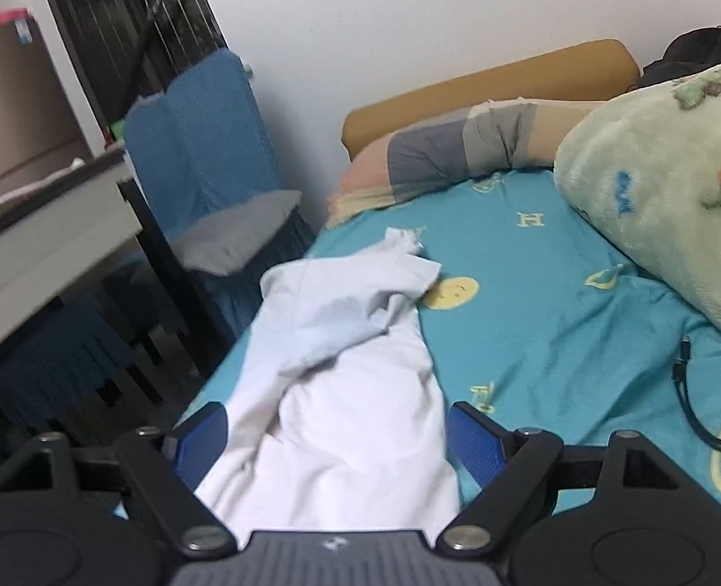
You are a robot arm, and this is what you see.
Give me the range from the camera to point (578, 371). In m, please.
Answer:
0.350 meters or so.
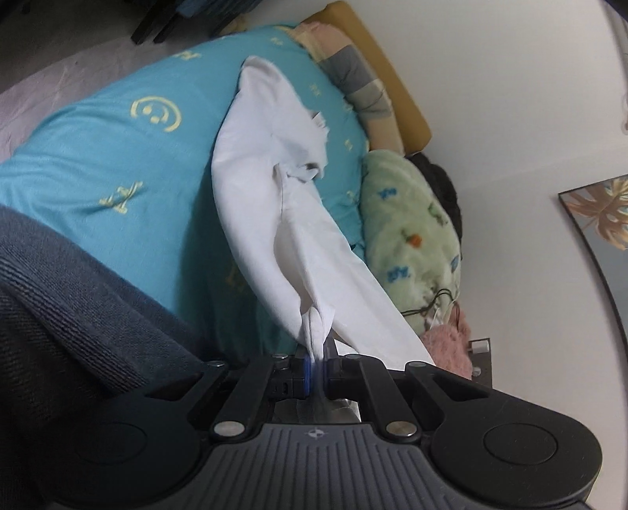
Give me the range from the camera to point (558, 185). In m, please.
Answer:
1.102 meters or so.
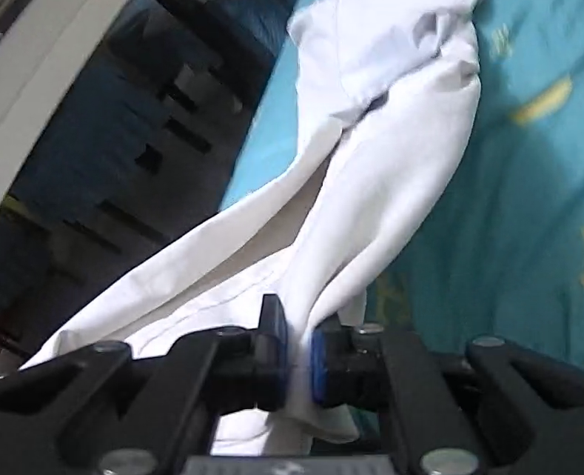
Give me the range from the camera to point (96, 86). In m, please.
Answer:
1.378 meters or so.
